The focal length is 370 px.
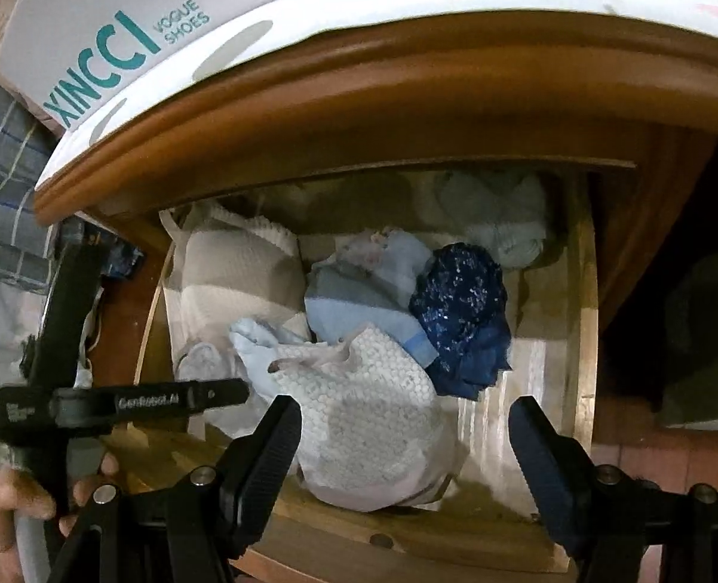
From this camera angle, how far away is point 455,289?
22.6 centimetres

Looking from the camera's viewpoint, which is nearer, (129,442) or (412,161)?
(412,161)

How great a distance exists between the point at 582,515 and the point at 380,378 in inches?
6.06

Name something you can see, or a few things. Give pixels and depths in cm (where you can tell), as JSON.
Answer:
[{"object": "white dotted garment", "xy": [371, 426], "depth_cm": 20.0}, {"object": "shoe box", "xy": [126, 20]}, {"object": "dark blue speckled cloth", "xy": [460, 307], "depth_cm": 22.5}]

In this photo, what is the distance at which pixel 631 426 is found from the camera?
14.64 inches

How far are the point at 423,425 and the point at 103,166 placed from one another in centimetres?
22.9

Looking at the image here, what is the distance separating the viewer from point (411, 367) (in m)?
0.212

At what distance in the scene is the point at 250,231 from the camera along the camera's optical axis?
0.312 m

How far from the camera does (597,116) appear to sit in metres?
0.068

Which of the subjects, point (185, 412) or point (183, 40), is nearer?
point (183, 40)

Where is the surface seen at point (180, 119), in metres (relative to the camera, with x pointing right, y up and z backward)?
(-0.065, 0.061, -0.110)

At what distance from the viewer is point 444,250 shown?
0.243 metres

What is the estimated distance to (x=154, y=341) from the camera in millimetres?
314

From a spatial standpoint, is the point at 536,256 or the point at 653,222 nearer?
the point at 653,222

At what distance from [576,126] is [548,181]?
0.474 feet

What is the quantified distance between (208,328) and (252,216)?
0.157m

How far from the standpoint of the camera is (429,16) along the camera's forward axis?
63 mm

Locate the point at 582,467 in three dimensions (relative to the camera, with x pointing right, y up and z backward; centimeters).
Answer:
(5.2, -4.2, -6.8)
